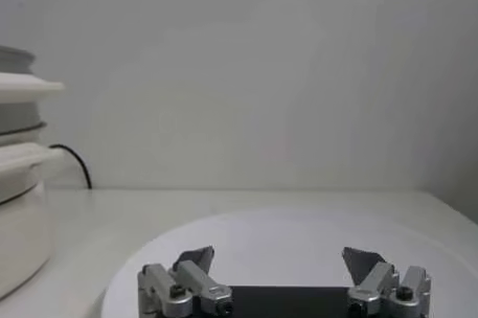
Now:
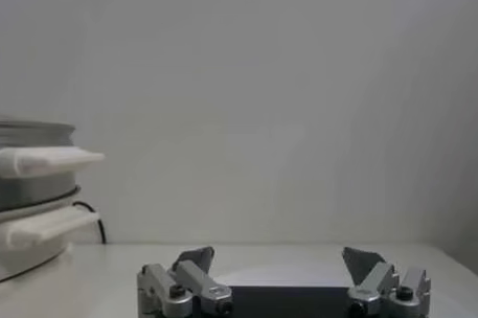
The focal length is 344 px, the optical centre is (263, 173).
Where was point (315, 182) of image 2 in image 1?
[307, 125]
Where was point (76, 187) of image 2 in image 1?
[41, 123]
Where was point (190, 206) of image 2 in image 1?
[176, 150]
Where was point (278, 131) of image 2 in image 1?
[268, 69]
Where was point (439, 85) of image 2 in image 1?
[447, 18]
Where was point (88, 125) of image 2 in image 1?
[63, 62]
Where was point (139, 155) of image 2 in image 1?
[120, 95]
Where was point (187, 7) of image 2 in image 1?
out of view
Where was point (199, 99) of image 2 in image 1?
[182, 34]
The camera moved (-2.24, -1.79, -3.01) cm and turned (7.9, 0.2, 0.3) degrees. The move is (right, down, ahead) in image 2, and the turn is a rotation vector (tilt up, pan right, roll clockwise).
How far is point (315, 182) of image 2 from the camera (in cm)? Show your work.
In image 1: (307, 125)
Lens distortion: small
Corrected for the turn = (307, 125) rotated by (-7.9, -0.2, -0.3) degrees = (305, 173)
Shift in x = 305 − 315 = -10 px
Pixels from centre = 305 − 263 = 42 px
Depth = (focal length × move right − pixels from centre × move ahead) / shift = (344 × (-2.24) − 42 × (-3.01)) / (-10) = (-770.56 − (-126.42)) / (-10) = -644.14 / (-10) = 64.4 cm
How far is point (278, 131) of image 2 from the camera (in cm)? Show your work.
In image 1: (268, 69)
Lens distortion: small
Corrected for the turn = (268, 69) rotated by (-7.9, -0.2, -0.3) degrees = (266, 119)
Shift in x = 266 − 278 = -12 px
Pixels from centre = 266 − 263 = 3 px
Depth = (focal length × move right − pixels from centre × move ahead) / shift = (344 × (-2.24) − 3 × (-3.01)) / (-12) = (-770.56 − (-9.03)) / (-12) = -761.53 / (-12) = 63.5 cm
